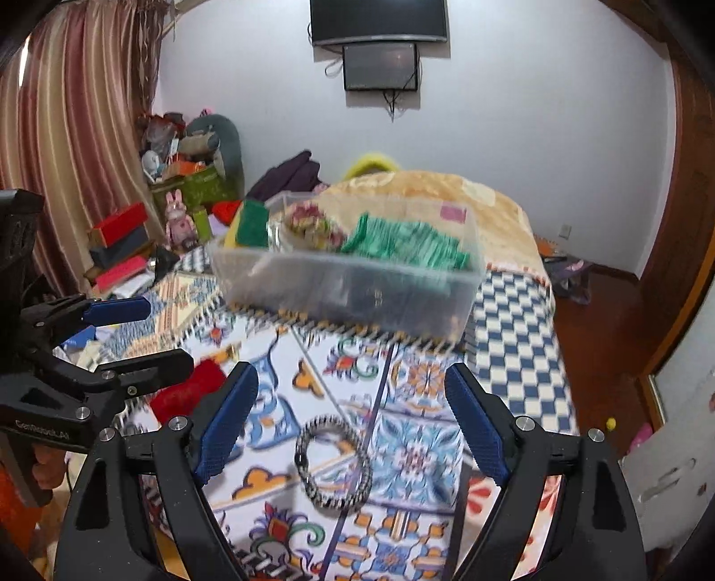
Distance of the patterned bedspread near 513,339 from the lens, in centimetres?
22.4 cm
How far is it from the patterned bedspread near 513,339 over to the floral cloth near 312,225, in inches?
8.2 in
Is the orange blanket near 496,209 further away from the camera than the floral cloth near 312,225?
Yes
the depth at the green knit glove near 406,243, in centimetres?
22.6 cm
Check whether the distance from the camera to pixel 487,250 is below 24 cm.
No
